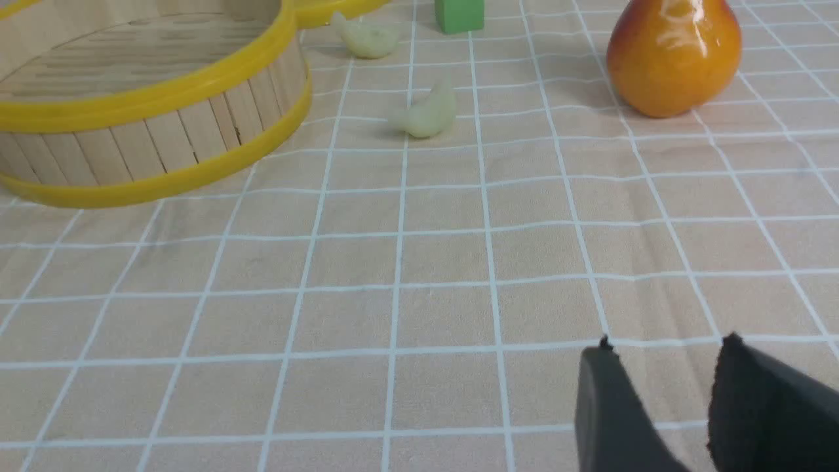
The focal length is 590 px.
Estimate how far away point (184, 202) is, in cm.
37.3
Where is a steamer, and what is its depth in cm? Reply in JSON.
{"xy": [164, 130], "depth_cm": 35.0}
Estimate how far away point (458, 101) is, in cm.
44.0
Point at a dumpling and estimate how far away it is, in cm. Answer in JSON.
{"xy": [427, 113], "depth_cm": 40.9}
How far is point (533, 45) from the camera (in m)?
0.497
